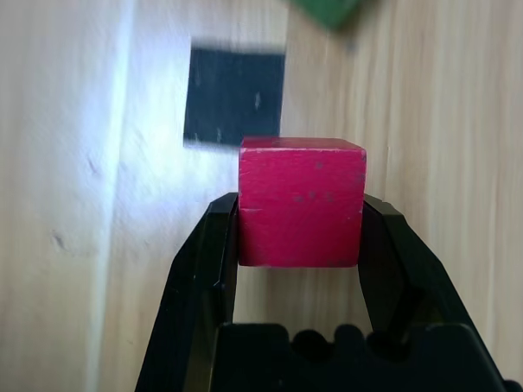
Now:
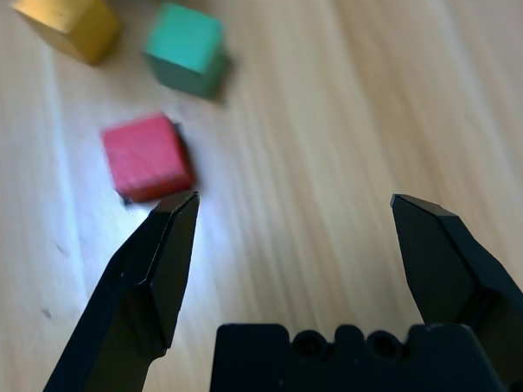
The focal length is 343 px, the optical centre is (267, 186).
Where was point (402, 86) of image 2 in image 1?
out of view
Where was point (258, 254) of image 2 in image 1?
hidden
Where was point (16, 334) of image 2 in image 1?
[19, 252]
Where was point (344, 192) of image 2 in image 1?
[465, 216]
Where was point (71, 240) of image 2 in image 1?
[109, 160]
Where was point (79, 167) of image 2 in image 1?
[143, 70]
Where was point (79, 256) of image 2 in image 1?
[114, 184]
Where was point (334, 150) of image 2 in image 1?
[471, 156]
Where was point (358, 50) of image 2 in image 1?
out of view
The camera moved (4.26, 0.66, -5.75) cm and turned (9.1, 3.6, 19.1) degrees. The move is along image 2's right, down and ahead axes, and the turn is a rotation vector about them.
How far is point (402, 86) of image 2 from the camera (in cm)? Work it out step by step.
Same point in image 1: out of view, so can't triangulate
Depth ≈ 26.2 cm
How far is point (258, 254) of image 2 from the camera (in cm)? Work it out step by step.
Same point in image 1: hidden, so can't triangulate
Depth ≈ 22.6 cm
